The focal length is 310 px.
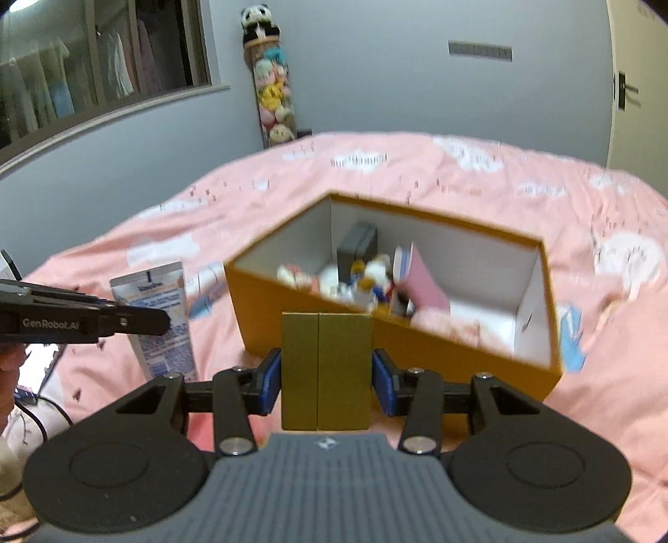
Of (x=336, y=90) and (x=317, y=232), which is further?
(x=336, y=90)

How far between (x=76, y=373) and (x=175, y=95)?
1794mm

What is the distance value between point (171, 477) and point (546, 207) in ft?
2.554

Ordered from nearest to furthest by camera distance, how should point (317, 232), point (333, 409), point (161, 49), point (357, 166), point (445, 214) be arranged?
point (333, 409) → point (445, 214) → point (317, 232) → point (357, 166) → point (161, 49)

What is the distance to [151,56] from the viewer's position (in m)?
1.577

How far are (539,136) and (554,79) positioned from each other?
17.00 inches

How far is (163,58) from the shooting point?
1.665 meters

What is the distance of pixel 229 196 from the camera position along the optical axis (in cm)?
73.1

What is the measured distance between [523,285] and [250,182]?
2.455ft

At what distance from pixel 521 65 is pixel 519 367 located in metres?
2.157

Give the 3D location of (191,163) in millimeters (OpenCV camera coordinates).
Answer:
(-829, -713, 1683)

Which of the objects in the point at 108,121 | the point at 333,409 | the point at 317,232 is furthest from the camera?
the point at 108,121

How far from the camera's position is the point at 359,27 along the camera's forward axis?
162.6 centimetres

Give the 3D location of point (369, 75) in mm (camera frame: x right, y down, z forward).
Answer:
(286, -1428, 1828)

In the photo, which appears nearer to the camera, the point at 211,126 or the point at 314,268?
the point at 314,268

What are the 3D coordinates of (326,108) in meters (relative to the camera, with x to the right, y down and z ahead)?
(-0.014, -1.289, 2.094)

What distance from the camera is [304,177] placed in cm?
78.7

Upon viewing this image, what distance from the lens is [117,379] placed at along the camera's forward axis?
27.2cm

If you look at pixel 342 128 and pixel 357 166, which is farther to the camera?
pixel 342 128

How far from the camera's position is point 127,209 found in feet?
4.364

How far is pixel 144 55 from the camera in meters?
1.521

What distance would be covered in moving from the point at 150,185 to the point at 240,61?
47.46 inches

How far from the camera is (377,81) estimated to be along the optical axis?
1.836m
